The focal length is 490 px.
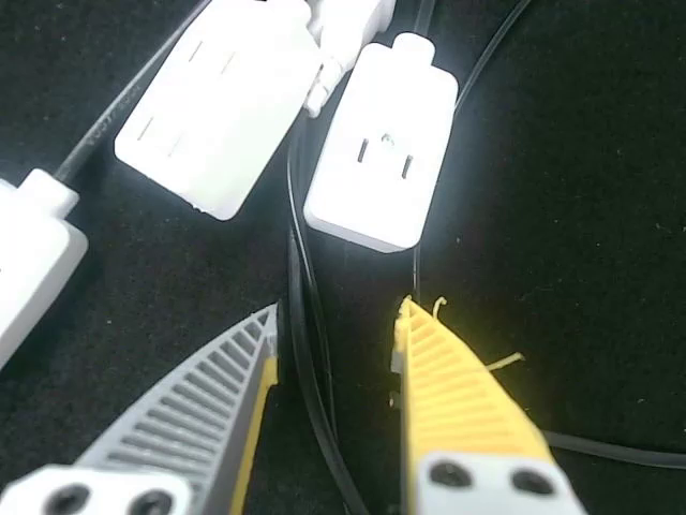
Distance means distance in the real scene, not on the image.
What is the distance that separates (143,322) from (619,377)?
146 millimetres

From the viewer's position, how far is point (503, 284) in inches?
5.94

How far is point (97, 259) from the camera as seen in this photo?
134 millimetres

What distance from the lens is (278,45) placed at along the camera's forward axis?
12.0cm

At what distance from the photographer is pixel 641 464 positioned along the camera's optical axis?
15.6 cm

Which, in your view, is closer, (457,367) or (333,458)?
(457,367)

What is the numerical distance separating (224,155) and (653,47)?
0.149m

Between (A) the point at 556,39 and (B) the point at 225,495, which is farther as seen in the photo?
(A) the point at 556,39

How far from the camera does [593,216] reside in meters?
0.157

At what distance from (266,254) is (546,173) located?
0.092 m

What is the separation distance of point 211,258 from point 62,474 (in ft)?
0.238

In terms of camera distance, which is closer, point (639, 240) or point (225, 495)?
point (225, 495)

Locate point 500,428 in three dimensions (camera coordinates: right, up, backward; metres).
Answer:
(0.030, -0.031, -0.086)

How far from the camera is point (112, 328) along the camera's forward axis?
134 millimetres

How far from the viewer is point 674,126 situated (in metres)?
0.164

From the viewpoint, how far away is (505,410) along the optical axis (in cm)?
8.9

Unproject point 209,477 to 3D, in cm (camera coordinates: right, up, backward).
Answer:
(-2.0, -3.7, -8.0)
